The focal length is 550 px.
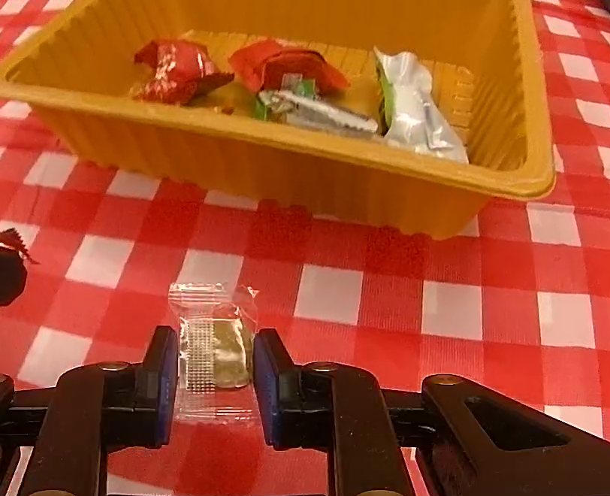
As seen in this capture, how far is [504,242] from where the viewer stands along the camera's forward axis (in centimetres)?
26.6

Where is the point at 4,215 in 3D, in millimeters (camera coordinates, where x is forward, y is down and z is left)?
(278, -16, 165)

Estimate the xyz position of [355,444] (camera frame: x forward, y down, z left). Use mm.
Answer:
(75, 27, -8)

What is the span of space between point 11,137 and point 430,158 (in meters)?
0.262

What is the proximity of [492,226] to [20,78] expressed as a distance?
258 millimetres

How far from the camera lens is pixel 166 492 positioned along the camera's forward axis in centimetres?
19.0

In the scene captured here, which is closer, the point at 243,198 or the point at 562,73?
the point at 243,198

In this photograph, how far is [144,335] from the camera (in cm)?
23.4

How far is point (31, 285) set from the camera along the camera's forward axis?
0.249 m

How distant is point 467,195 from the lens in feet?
0.747

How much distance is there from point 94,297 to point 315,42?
24.3cm

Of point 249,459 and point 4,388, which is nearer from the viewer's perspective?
point 4,388

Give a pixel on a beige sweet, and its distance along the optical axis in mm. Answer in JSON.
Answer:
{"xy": [217, 346], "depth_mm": 137}

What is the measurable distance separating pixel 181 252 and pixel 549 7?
380mm

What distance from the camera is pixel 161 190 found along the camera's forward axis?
0.946ft

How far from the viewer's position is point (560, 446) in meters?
0.071

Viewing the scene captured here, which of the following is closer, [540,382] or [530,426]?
[530,426]

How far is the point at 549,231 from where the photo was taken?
269 mm

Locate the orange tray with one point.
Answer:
(292, 154)
